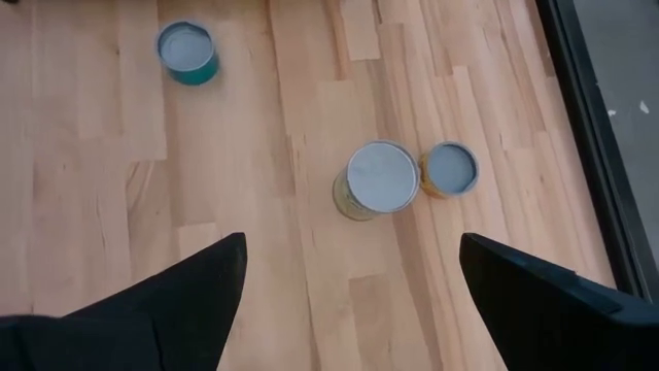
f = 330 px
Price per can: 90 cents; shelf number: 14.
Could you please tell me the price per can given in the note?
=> The price per can is 90 cents.
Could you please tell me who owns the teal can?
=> I can't tell from the photo.
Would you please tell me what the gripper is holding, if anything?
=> It isn't holding anything.
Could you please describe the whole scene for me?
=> The photo looks down at a light wooden surface with a few cans standing on it. Two of them are close together, while a teal one stands apart towards the upper left. Dark gripper fingers reach in from the bottom, and a black edge with a grey area beyond it runs along the right side.
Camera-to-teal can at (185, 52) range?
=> 0.378 meters.
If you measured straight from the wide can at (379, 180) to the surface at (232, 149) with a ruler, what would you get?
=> 0.184 meters.
